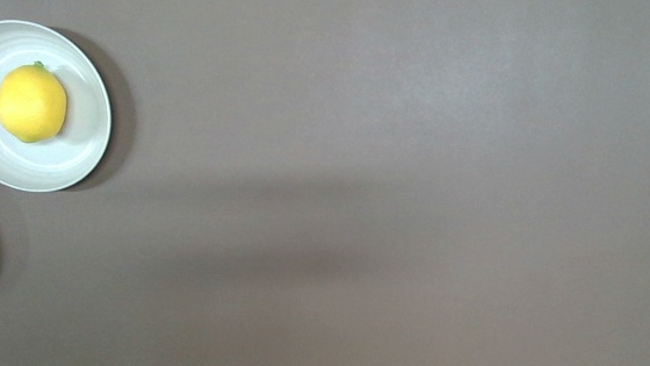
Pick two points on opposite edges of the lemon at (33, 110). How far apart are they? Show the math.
Physical size ≈ 8.7 cm
Edges: (33, 64), (33, 142)
Size in pixels = 142 − 64 = 78 px
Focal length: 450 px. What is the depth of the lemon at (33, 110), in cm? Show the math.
Depth = focal length × physical size / size in pixels = 450 × 8.7 / 78 = 50.2 cm
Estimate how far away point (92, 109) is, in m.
0.54
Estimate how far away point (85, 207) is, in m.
0.58
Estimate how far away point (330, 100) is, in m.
0.55
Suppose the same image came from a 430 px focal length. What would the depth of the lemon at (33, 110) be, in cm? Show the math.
Depth = focal length × physical size / size in pixels = 430 × 8.7 / 78 = 48.0 cm
